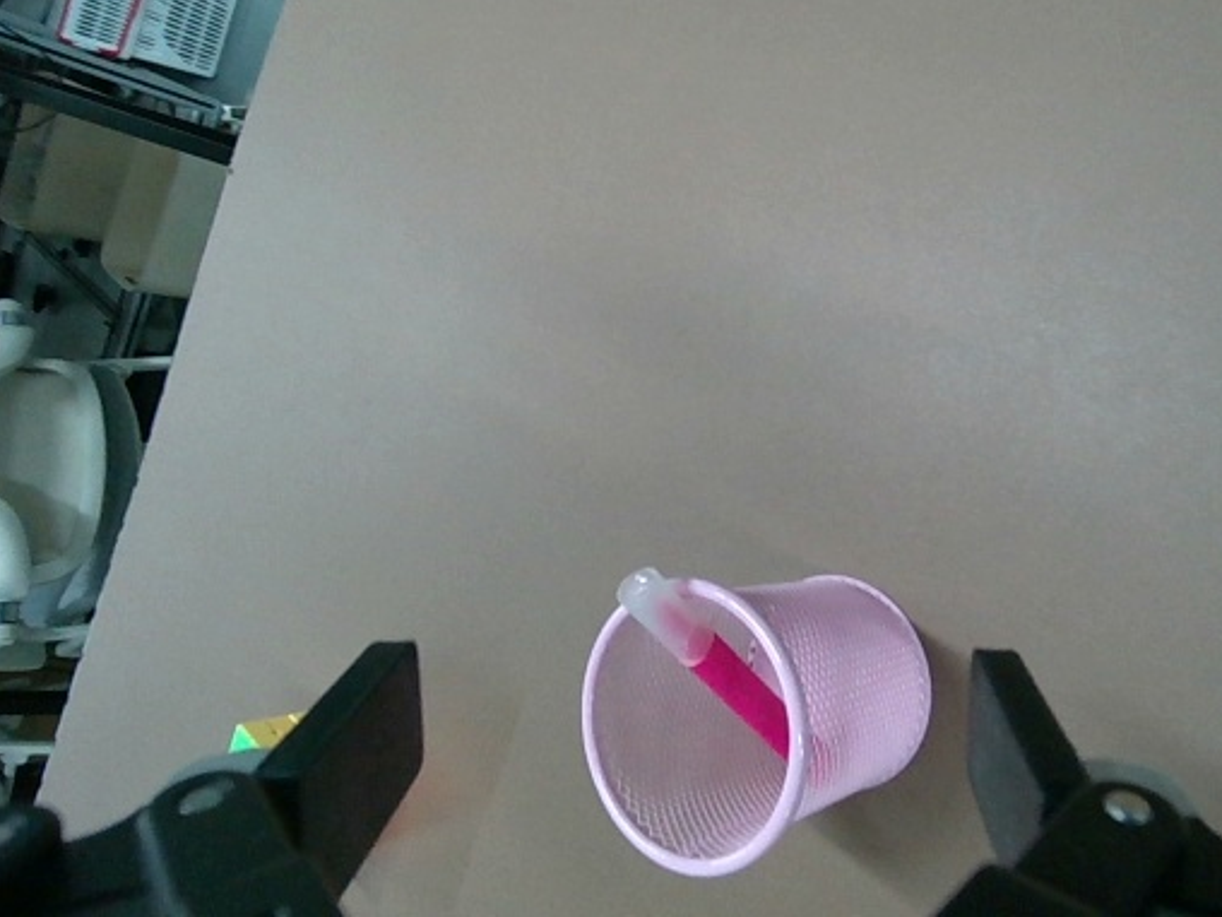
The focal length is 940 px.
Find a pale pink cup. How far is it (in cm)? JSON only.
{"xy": [843, 713], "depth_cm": 30.7}
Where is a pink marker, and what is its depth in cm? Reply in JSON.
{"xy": [754, 696], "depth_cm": 33.7}
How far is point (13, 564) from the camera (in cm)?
145.5
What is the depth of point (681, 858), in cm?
28.6
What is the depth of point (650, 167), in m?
0.477
